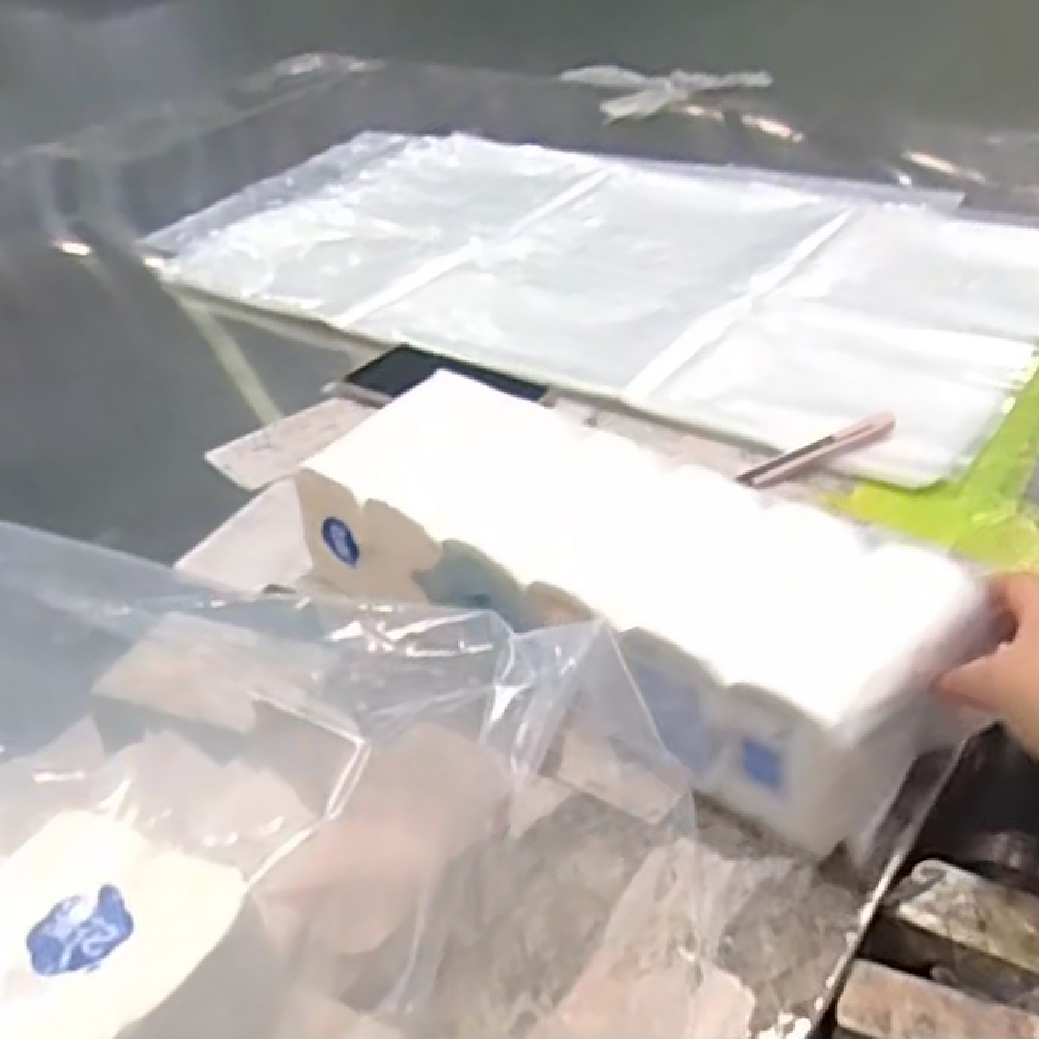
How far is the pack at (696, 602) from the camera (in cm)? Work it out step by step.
Endpoints: (368, 418), (957, 741)
Real size ≈ 36.5 cm
Size in the image = √((957 − 368)² + (741 − 418)²) = 672 px
Focal length ≈ 1190 px
Distance = focal length × real size ÷ size in the image = 1190 × 36.5 ÷ 672 = 64.6 cm
